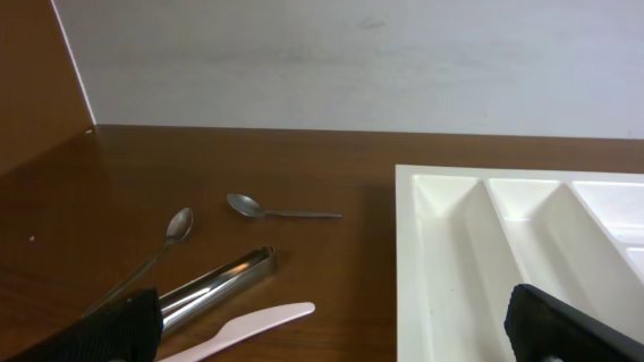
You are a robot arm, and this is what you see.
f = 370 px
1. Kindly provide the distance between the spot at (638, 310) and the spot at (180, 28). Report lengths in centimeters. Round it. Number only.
66
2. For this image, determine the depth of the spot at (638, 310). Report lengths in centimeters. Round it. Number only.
25
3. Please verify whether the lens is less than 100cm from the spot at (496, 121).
Yes.
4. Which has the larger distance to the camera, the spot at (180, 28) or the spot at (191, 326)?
spot at (180, 28)
